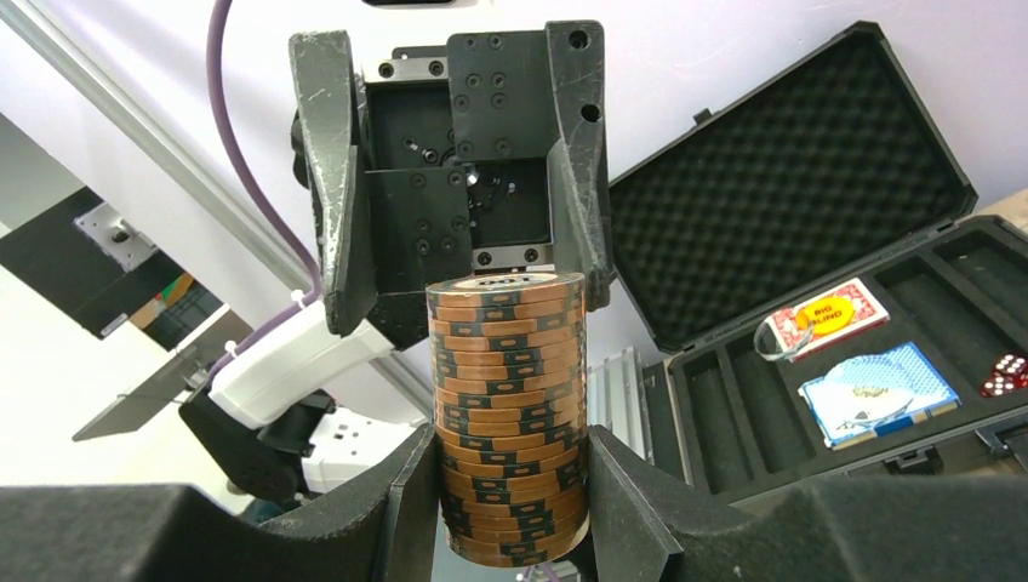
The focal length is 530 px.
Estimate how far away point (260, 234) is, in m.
0.696
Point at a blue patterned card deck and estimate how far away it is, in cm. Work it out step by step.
Location: (883, 391)
Opposite edges: (864, 356), (891, 431)
Size in pixels = sqrt((891 - 864)**2 + (431 - 356)**2) = 80 px
Physical size ~ 6.5 cm
Distance from the camera = focal length * physical size / size in pixels = 530 * 6.5 / 80 = 43.1 cm
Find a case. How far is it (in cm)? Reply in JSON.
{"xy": [807, 194], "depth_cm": 53.8}
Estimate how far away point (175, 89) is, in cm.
64.9
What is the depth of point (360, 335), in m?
0.358
